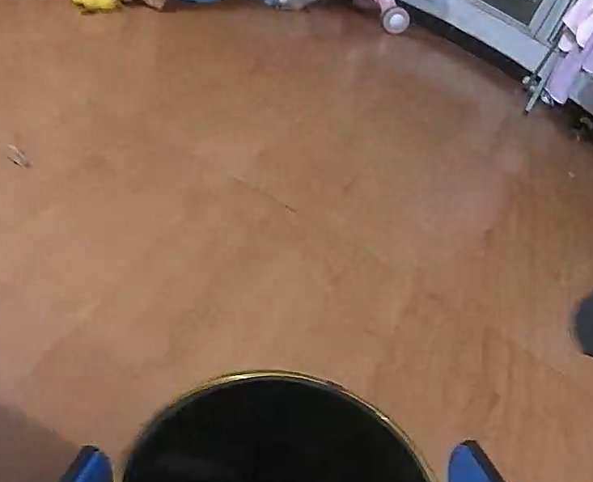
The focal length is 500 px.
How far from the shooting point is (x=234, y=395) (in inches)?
13.83

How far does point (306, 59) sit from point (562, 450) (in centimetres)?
140.0

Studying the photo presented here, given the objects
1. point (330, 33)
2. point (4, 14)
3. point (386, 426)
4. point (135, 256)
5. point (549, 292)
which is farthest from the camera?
point (330, 33)

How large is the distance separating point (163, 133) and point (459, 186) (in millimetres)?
790

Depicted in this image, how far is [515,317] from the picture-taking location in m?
0.984

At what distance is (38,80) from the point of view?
103.7 centimetres

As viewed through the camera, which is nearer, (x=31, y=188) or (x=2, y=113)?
(x=31, y=188)

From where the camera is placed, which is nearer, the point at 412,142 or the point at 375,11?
the point at 412,142

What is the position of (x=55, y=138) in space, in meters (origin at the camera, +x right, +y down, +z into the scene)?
(-0.468, -0.216, 0.890)

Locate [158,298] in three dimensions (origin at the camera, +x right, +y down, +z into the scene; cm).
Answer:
(-19.9, 8.1, 69.9)

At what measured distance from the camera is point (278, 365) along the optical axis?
2.248ft

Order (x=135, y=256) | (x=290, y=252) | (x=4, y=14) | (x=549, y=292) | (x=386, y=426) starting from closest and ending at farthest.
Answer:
(x=386, y=426)
(x=135, y=256)
(x=290, y=252)
(x=549, y=292)
(x=4, y=14)

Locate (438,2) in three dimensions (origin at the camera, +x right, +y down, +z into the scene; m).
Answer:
(0.858, -1.478, 2.715)

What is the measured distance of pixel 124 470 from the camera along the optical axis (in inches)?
10.70

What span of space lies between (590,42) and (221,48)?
163.2 cm

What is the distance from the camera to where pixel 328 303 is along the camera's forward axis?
32.01 inches

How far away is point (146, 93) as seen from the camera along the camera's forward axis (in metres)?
1.125

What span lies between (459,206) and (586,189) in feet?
3.276

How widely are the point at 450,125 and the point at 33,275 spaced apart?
4.694 feet

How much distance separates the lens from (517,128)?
2008 mm

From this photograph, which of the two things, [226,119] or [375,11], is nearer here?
[226,119]

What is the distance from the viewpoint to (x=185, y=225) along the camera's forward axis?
83.2cm

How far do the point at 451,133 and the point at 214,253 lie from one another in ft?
3.624
